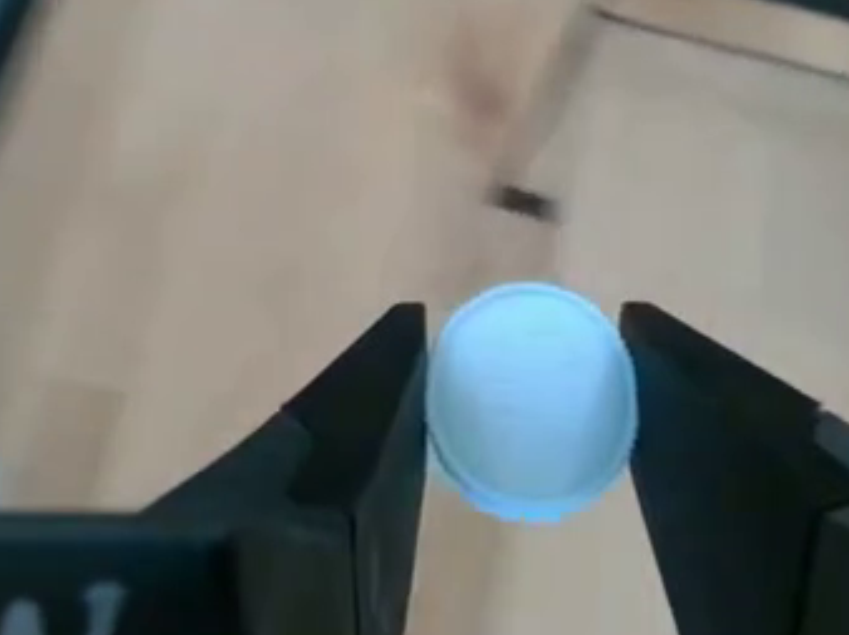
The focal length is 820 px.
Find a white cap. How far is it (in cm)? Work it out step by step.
Location: (531, 367)
Endpoints: (532, 284), (532, 518)
Apparent size = 518 − 284 = 234 px
Actual size ≈ 2.7 cm
Distance from the camera = focal length × actual size / apparent size = 820 × 2.7 / 234 = 9.5 cm
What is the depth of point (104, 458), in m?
0.337
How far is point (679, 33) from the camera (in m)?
0.260
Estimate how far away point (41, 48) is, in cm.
39.0
